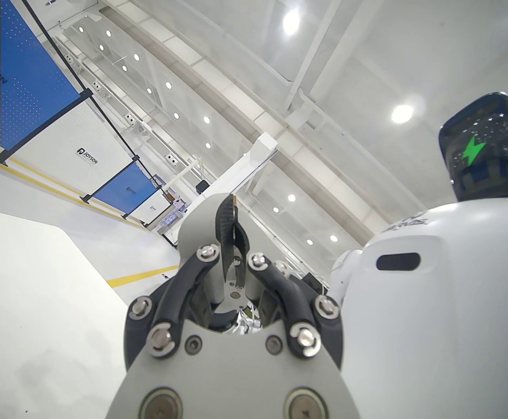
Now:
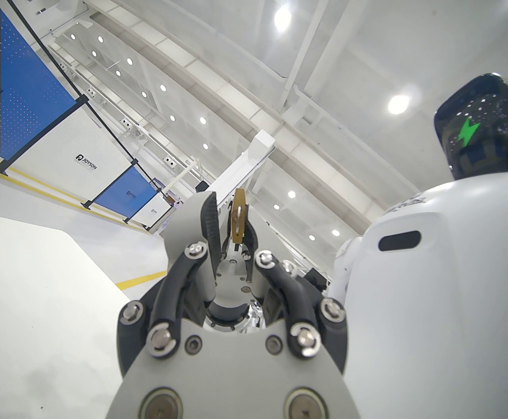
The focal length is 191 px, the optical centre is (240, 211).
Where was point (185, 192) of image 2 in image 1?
[185, 190]
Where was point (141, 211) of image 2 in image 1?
[140, 208]
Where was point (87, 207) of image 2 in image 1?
[86, 201]
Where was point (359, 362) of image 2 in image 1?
[350, 383]
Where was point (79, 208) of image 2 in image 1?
[77, 201]
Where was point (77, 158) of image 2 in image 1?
[79, 151]
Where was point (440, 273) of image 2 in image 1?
[437, 299]
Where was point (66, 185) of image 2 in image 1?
[66, 178]
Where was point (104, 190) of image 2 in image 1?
[104, 184]
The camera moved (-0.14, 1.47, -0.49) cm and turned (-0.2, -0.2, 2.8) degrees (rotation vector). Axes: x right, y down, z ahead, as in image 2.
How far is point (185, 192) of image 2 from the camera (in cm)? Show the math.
Match in image 1: (185, 190)
Lens distortion: small
Corrected for the turn = (185, 190) rotated by (0.2, 0.2, -2.8) degrees = (185, 192)
Disparity in x = 185 - 185 = 0 px, too small to triangulate
Estimated depth: about 693.1 cm
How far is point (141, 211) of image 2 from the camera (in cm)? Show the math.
Match in image 1: (140, 208)
Lens distortion: small
Corrected for the turn = (140, 208) rotated by (0.2, 0.2, -2.8) degrees = (141, 212)
Disparity in y = 212 - 211 = 1 px, too small to triangulate
Estimated depth: about 447.5 cm
